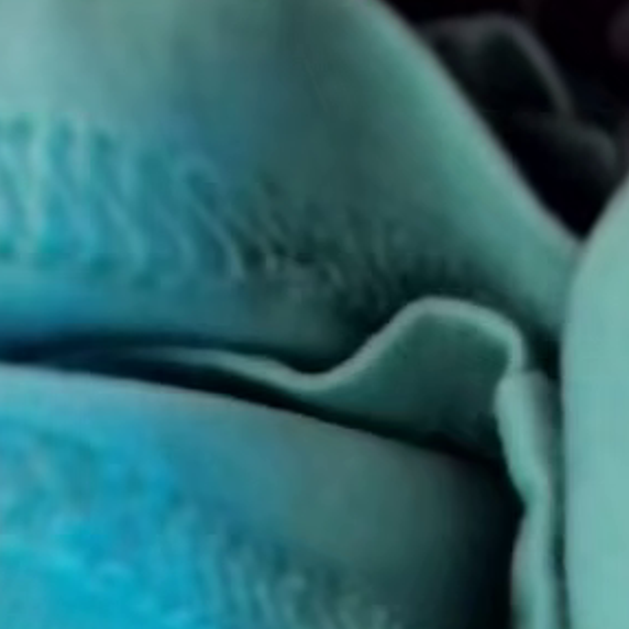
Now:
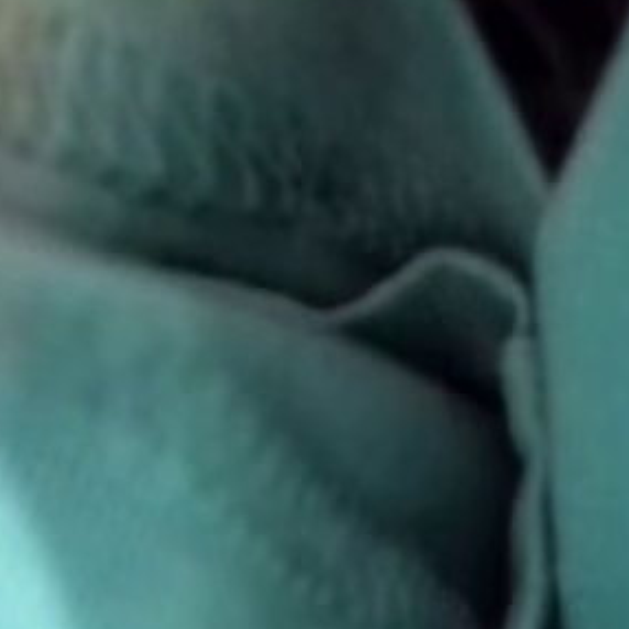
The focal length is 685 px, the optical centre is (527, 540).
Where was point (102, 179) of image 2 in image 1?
moved
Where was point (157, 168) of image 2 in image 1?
moved
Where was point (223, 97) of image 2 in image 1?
moved
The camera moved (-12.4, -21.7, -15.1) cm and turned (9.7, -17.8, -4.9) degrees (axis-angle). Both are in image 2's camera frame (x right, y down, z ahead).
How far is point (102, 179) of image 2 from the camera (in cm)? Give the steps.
In image 1: it moved, so can't triangulate
Estimated depth ≈ 5.3 cm
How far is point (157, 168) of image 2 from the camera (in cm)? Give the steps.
In image 1: it moved, so can't triangulate
Estimated depth ≈ 5.4 cm
